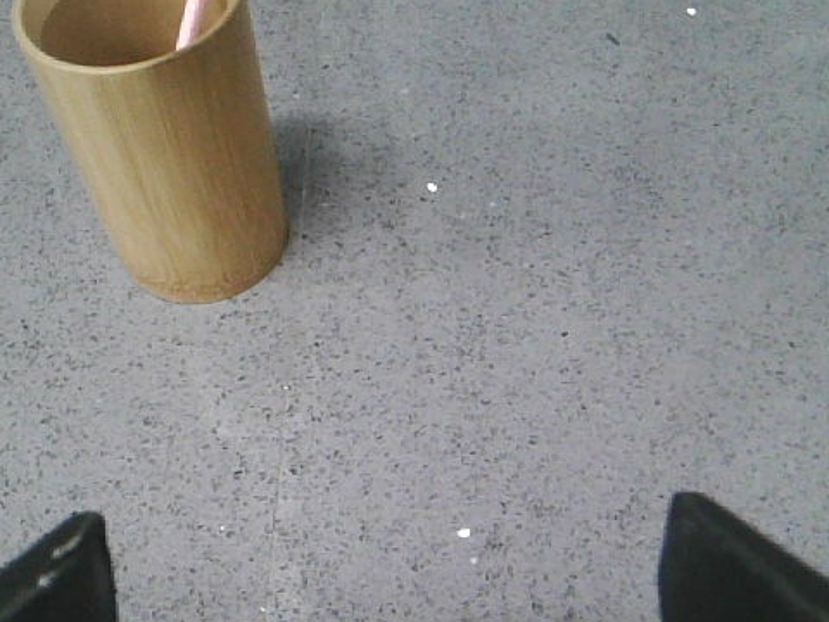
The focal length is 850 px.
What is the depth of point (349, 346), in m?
0.370
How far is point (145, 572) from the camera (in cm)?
31.5
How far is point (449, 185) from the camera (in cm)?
42.4
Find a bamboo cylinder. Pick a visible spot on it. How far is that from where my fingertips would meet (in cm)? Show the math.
Where the fingertips would meet: at (403, 567), depth: about 11.7 cm
Bamboo cylinder: at (166, 130), depth: about 29.9 cm
Ahead = object depth - fingertip depth = 29.9 - 11.7 = 18.2 cm
Right of the fingertips: about -7.8 cm
Down from the fingertips: about -10.3 cm
Straight-line distance = sqrt(ahead^2 + right^2 + down^2) = sqrt(18.2^2 + (-7.8)^2 + (-10.3)^2) = 22.3 cm
